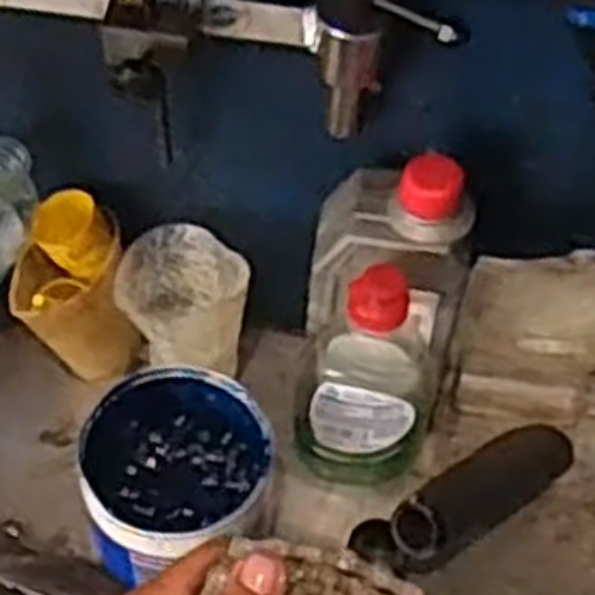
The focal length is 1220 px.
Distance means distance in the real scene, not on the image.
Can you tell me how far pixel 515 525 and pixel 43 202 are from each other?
13.01 inches

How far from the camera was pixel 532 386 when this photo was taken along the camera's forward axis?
0.76 metres

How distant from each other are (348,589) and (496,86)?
287 mm

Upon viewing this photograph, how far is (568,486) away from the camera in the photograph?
0.73 meters

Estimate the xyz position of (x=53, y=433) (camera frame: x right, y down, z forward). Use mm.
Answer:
(-149, 83, 732)

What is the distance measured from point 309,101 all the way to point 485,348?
0.649 feet

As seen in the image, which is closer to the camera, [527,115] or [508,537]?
[527,115]

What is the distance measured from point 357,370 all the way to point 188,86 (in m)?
0.17

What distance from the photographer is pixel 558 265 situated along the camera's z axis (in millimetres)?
657

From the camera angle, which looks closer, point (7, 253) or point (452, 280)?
point (452, 280)

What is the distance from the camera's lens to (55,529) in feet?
2.28

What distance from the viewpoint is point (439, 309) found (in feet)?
2.18

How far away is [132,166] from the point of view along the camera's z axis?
2.232 ft

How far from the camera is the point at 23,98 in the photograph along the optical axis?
66.4cm

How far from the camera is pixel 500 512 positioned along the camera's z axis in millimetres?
697

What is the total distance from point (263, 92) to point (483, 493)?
0.803 ft

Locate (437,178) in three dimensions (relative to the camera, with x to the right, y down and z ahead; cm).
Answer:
(6.8, -5.8, 62.0)

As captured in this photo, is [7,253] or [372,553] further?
[7,253]

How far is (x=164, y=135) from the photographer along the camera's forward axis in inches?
25.61

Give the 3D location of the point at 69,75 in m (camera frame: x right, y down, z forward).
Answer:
(-0.121, -0.117, 0.646)

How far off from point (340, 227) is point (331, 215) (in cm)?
1.5
